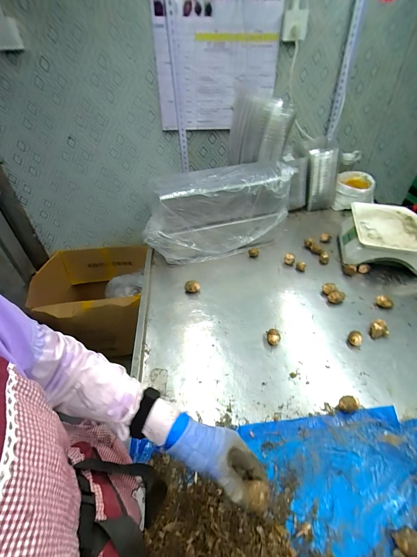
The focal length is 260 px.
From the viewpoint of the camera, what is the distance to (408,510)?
1.457ft

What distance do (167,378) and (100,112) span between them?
1.129 metres

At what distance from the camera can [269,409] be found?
0.581 m

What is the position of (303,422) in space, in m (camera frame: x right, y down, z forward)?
(0.199, 0.301, 0.556)

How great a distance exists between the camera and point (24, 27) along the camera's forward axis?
965mm

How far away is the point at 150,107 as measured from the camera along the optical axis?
3.748 ft

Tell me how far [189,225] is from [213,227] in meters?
0.086

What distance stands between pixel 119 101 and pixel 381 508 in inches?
58.18

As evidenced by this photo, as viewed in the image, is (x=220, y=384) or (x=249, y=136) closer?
(x=220, y=384)

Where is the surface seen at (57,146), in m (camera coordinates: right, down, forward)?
(-0.688, -0.597, 1.203)

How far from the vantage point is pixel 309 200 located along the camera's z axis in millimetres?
1167

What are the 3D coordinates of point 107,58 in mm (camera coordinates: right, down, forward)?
(-392, -857, 1031)

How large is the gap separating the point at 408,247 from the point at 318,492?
2.269ft

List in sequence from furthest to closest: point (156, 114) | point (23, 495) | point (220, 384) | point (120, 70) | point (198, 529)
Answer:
point (156, 114), point (120, 70), point (220, 384), point (198, 529), point (23, 495)

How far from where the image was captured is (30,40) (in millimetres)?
989

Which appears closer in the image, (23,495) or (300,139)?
(23,495)

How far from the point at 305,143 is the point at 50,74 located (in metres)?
1.078

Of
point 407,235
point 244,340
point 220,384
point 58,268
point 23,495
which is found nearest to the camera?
point 23,495

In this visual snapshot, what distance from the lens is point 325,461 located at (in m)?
0.504

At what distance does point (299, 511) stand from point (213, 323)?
436 mm

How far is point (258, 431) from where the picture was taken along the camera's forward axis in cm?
54.5

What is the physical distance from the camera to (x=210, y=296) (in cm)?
85.0

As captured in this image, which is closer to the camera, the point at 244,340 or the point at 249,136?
the point at 244,340
